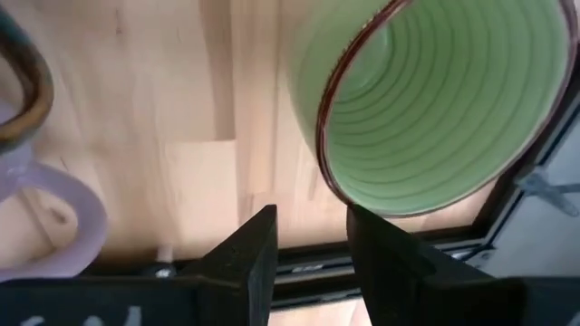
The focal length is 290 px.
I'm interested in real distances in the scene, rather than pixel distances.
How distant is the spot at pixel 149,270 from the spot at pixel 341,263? 17.1 cm
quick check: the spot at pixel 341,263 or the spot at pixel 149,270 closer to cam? the spot at pixel 149,270
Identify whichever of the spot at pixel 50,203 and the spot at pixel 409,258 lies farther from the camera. the spot at pixel 50,203
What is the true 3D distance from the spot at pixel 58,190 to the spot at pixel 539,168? 36.4 cm
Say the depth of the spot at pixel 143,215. 22.0 cm
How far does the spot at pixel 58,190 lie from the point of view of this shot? 16.5 cm
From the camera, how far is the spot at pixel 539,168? 25.6 cm
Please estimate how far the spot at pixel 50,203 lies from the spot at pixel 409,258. 23.0 cm
